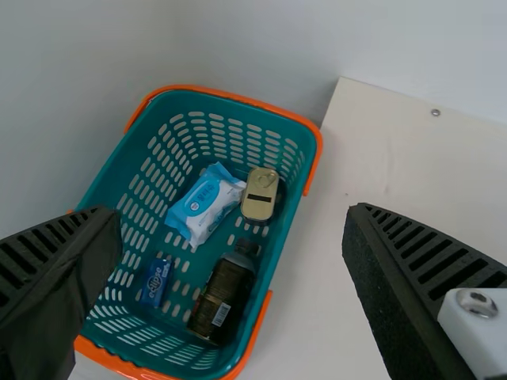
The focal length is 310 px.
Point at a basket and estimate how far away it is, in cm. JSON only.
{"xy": [221, 95], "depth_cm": 47.9}
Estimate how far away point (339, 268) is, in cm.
41.3
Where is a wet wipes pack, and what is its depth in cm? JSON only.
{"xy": [204, 205], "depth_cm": 54.0}
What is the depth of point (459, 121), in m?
0.502
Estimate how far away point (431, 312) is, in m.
0.067
